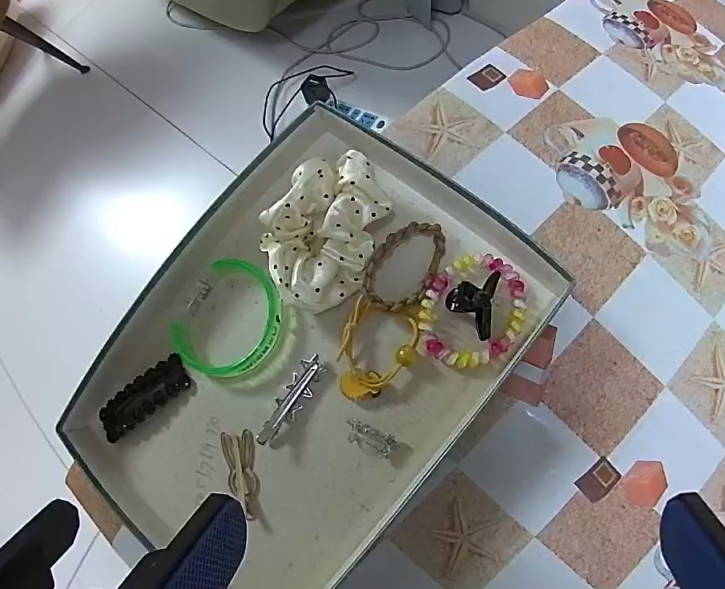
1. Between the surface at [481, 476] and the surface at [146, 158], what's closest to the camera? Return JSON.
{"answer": "surface at [481, 476]"}
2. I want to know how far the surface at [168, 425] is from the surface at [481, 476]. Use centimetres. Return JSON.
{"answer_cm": 20.8}
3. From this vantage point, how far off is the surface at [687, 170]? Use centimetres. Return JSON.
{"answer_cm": 30.5}
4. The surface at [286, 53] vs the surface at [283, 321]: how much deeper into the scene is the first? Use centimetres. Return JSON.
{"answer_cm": 80.7}
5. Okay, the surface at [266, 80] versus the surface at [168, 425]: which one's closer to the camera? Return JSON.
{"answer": "surface at [168, 425]"}
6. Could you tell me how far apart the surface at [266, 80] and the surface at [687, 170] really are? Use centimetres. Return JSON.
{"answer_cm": 102.1}
